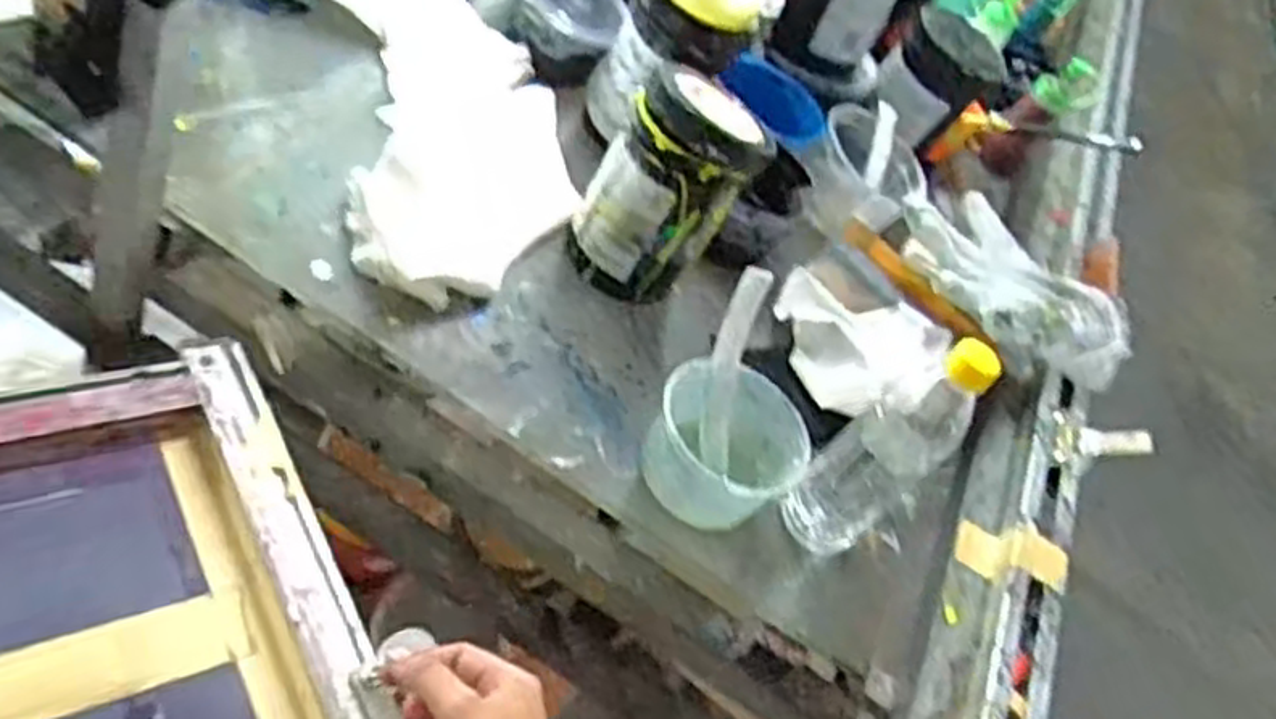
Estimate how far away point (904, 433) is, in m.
0.751
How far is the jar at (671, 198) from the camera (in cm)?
89.2
